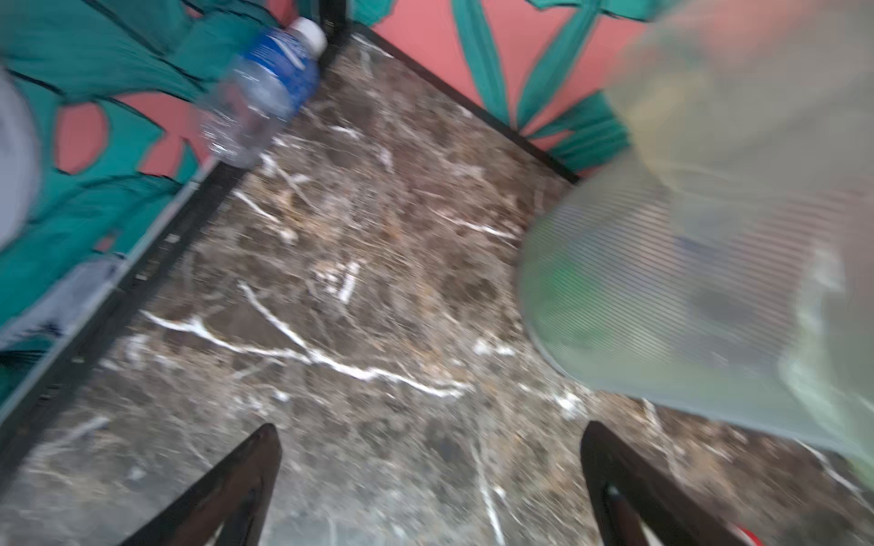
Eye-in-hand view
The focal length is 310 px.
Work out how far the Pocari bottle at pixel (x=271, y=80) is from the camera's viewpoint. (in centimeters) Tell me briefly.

The depth of the Pocari bottle at pixel (x=271, y=80) is 29.2 centimeters.

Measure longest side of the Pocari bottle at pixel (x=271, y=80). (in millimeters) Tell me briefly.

The estimated length of the Pocari bottle at pixel (x=271, y=80) is 172 millimeters.

